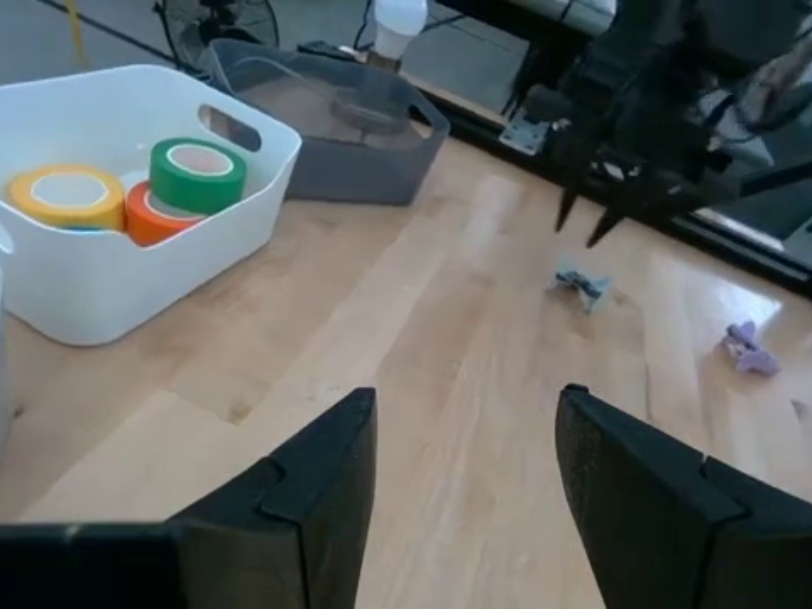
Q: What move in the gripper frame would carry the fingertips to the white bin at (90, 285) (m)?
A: 0.165 to the left, then 0.022 down, then 0.152 forward
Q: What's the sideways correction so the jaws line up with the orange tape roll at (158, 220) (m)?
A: 0.167 to the left
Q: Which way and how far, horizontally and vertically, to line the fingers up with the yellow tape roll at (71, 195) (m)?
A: 0.218 to the left, then 0.008 up
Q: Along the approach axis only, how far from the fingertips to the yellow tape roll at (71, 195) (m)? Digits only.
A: 0.237
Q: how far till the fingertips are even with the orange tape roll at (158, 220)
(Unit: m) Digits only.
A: 0.236
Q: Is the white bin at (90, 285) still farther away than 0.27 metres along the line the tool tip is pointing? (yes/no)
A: No.
